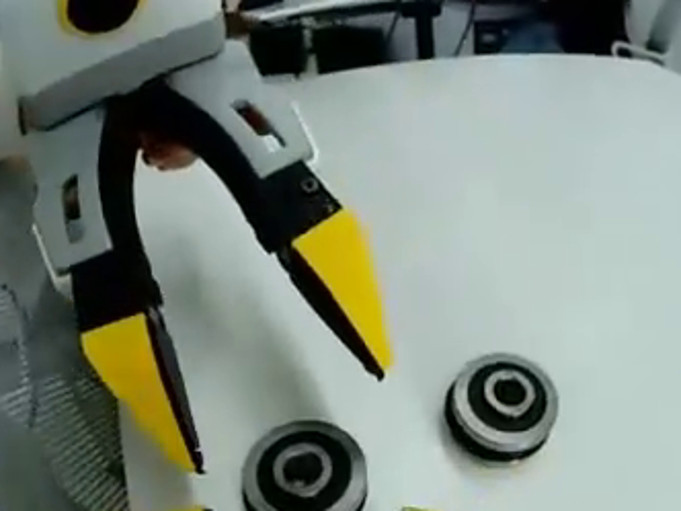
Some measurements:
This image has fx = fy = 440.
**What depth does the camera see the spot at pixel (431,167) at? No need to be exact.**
That's 0.33 m.

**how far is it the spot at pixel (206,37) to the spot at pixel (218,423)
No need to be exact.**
I'd say 0.15 m.

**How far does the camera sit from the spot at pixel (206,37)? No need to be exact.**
It's 0.13 m away.

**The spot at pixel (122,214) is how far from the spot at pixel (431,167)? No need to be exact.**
0.25 m or so.

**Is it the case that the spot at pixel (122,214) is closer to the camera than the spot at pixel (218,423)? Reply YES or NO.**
YES

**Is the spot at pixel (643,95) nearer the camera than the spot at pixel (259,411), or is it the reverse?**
The spot at pixel (259,411) sits closer.

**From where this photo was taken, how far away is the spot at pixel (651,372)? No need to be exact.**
The spot at pixel (651,372) sits about 0.16 m away.

